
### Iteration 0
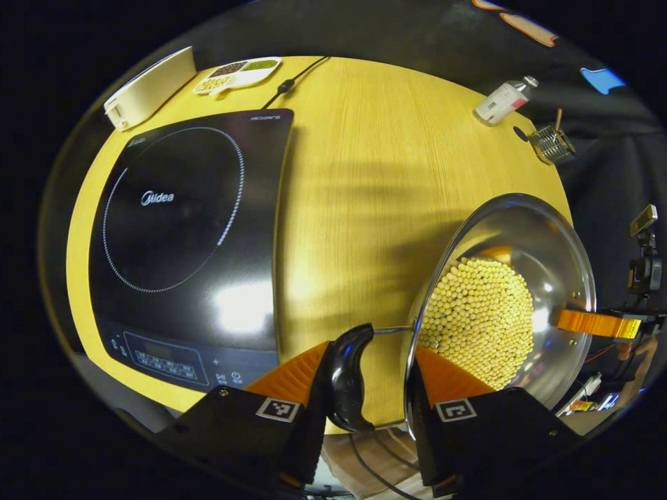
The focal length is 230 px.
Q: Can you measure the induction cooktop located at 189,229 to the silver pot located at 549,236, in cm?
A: Approximately 35.2 centimeters
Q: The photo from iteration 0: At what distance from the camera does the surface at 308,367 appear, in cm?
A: Approximately 10.7 centimeters

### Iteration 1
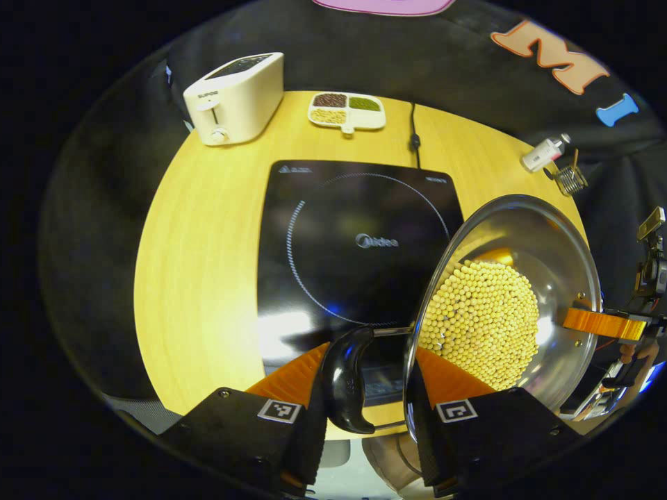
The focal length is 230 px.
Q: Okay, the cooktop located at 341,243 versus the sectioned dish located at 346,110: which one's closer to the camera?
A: The cooktop
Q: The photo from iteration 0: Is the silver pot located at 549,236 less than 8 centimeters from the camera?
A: No
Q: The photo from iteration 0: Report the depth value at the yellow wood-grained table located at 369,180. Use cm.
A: Approximately 25.7 centimeters
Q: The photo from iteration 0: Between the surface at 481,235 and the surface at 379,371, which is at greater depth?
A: The surface at 379,371
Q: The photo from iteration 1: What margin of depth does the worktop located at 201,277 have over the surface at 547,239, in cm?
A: Approximately 11.4 centimeters
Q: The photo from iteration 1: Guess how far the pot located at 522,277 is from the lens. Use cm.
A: Approximately 17.4 centimeters
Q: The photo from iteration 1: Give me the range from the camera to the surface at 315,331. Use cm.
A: Approximately 21.8 centimeters
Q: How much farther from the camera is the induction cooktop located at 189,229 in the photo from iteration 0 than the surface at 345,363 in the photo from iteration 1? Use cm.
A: 7.2 centimeters
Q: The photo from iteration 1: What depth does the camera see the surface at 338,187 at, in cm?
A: Approximately 26.8 centimeters
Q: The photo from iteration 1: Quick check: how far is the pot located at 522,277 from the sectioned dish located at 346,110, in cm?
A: Approximately 44.5 centimeters
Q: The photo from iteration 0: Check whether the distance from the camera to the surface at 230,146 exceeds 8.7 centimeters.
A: Yes
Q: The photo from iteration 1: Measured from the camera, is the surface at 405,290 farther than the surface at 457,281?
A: Yes
